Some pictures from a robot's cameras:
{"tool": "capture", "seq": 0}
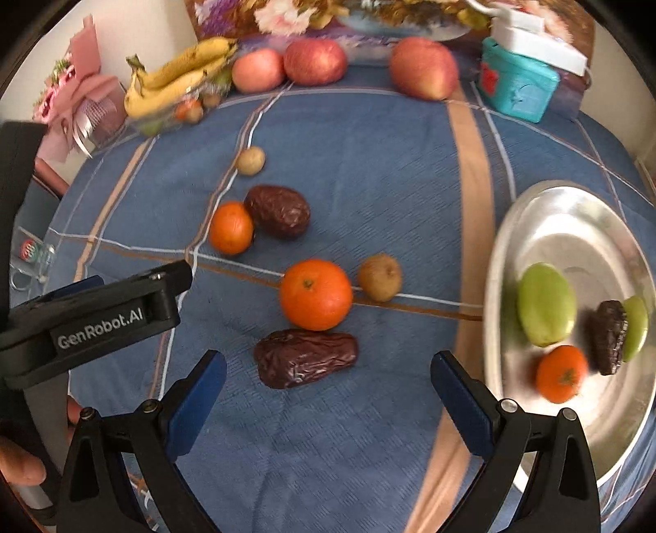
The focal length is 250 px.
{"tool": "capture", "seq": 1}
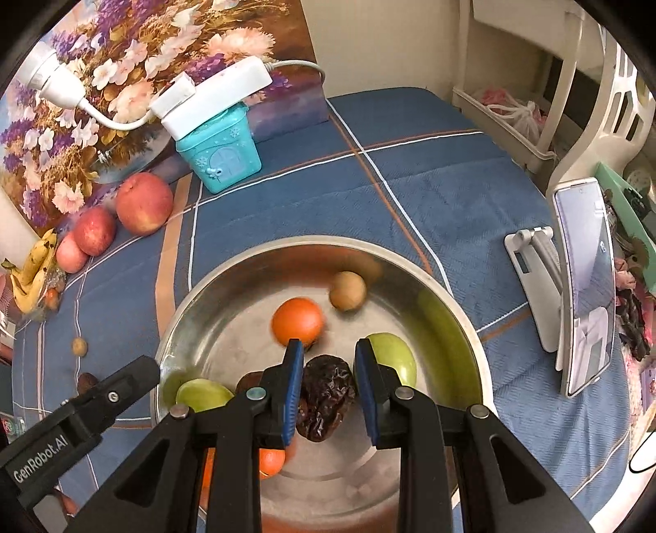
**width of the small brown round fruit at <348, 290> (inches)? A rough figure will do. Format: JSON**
{"answer_in": 1}

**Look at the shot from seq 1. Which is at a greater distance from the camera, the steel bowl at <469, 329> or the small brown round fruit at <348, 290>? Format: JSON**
{"answer": "small brown round fruit"}

